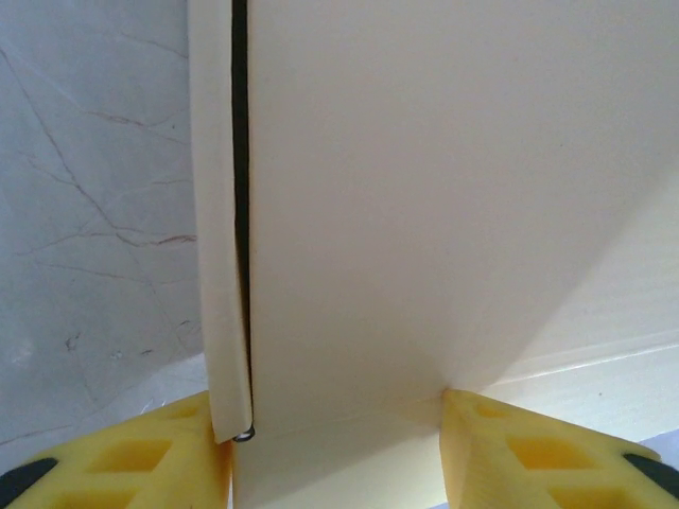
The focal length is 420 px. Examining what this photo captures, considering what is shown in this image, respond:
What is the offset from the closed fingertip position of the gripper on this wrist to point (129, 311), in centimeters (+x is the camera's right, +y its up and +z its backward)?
(-5.0, 2.2, -0.8)

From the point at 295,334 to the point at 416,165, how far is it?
4.2 centimetres

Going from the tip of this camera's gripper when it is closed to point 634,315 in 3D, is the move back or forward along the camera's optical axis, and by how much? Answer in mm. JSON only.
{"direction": "forward", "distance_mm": 20}

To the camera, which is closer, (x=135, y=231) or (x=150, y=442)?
(x=150, y=442)

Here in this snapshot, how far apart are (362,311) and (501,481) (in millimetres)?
38

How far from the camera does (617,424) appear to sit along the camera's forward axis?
12.0cm

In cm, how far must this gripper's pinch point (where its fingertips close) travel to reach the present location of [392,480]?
2.1

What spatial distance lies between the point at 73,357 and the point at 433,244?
0.09 metres

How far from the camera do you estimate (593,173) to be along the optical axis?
0.327ft

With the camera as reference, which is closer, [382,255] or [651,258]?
[382,255]

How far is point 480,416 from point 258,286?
48 millimetres

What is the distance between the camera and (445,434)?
0.09 m

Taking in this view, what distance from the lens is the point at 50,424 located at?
0.10 m

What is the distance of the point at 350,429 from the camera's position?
0.290 ft

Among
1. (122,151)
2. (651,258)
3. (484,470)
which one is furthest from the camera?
(651,258)

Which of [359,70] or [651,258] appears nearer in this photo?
[359,70]

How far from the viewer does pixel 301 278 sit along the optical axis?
8.1 centimetres

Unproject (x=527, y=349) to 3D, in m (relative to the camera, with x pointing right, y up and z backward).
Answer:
(0.047, -0.023, -0.101)

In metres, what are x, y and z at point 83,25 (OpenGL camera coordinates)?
(-0.050, 0.046, -0.082)

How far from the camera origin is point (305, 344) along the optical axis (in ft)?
0.27

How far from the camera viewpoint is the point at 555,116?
94 mm

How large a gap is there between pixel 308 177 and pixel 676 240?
106 mm

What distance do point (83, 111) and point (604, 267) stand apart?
0.13 meters

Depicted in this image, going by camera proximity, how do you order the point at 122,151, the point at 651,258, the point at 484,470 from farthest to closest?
the point at 651,258, the point at 122,151, the point at 484,470

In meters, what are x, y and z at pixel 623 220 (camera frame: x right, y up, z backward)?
(0.074, 0.009, -0.106)

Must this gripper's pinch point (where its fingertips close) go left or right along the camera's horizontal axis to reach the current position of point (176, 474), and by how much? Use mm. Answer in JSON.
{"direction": "left", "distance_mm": 24}

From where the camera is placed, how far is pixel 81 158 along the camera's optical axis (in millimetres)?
88
